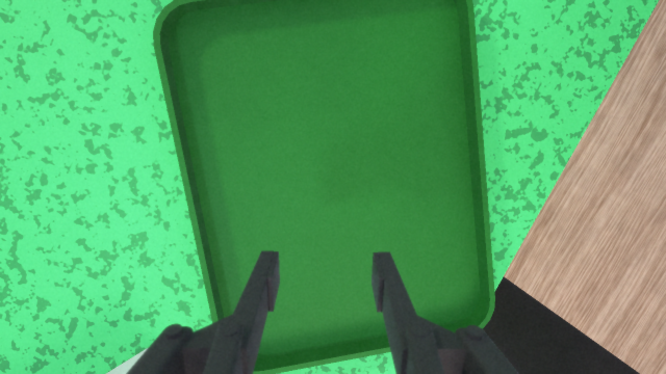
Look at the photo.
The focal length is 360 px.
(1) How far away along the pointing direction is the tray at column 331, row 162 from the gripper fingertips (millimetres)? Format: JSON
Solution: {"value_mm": 69}
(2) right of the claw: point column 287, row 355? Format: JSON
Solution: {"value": false}
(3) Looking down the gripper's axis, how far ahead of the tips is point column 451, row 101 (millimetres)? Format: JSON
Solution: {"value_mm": 80}
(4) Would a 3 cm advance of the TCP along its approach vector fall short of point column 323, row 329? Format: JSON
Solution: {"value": true}
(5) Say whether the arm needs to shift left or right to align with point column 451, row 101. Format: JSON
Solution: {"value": "right"}
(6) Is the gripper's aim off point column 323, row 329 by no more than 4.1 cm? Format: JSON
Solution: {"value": false}
